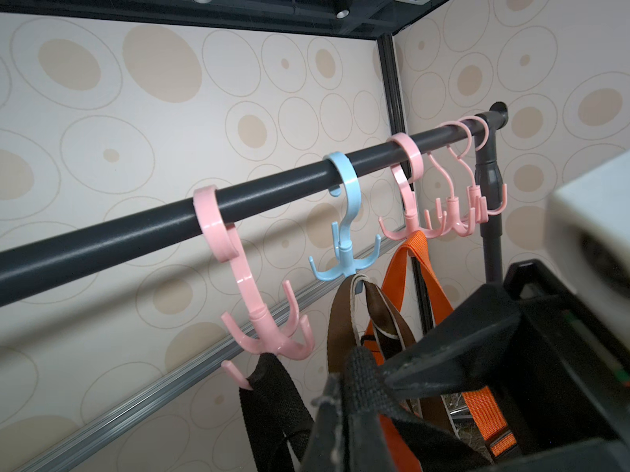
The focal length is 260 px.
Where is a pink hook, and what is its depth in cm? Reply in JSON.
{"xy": [221, 235], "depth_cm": 12.9}
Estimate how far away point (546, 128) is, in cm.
53.9
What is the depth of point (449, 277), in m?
0.846
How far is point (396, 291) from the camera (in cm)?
29.0
